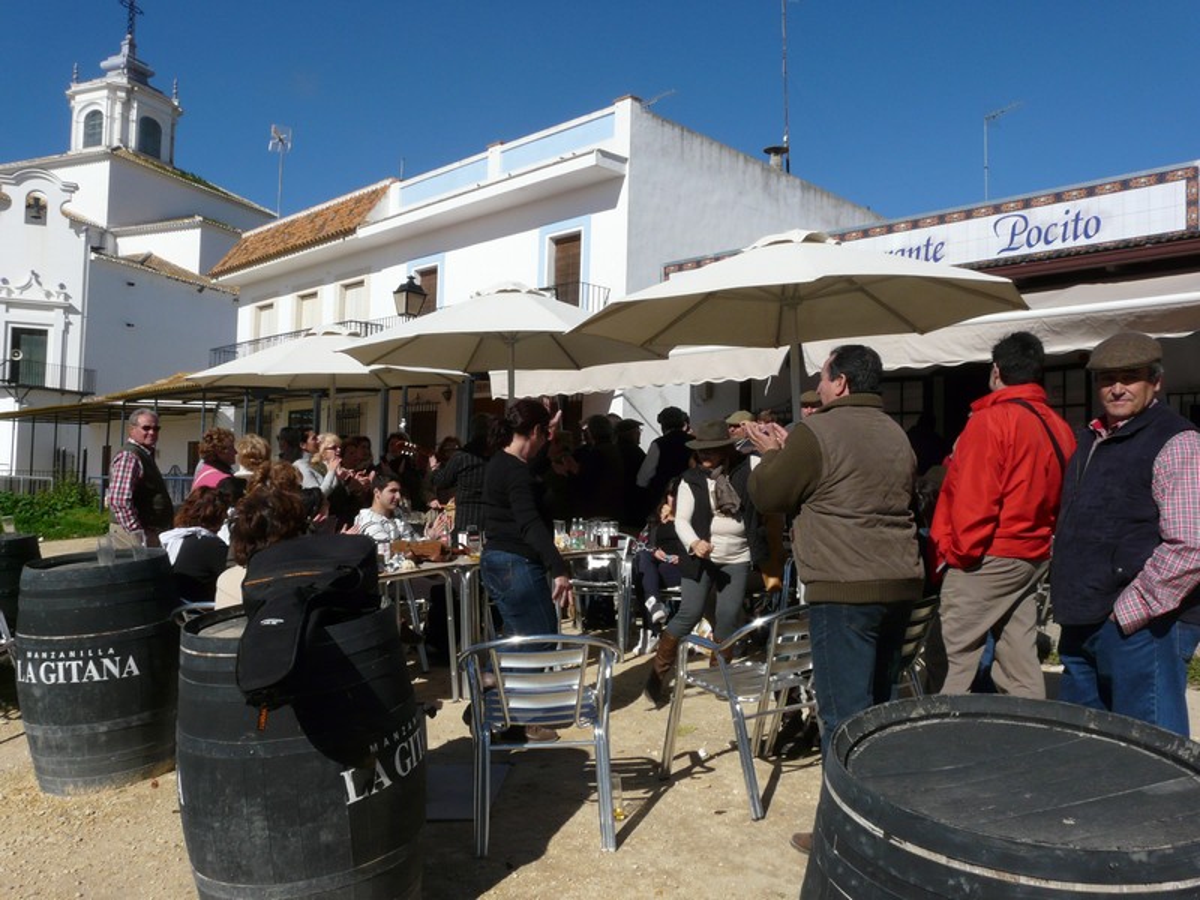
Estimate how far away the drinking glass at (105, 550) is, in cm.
400.0
